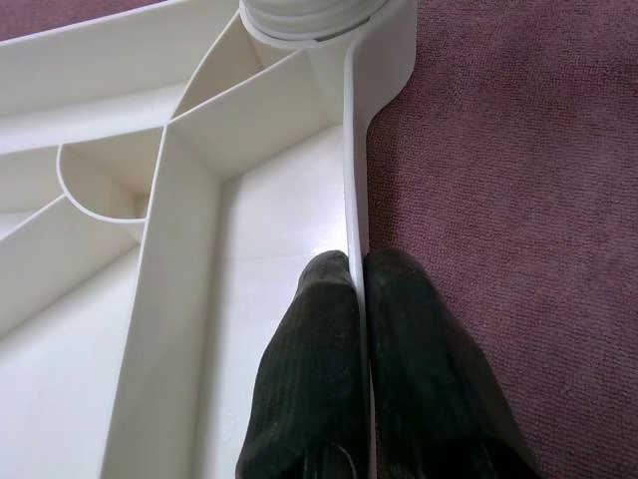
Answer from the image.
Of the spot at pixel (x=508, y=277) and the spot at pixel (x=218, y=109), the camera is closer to the spot at pixel (x=508, y=277).
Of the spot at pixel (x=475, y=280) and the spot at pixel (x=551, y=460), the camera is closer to the spot at pixel (x=551, y=460).
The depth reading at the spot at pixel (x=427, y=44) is 15 centimeters.
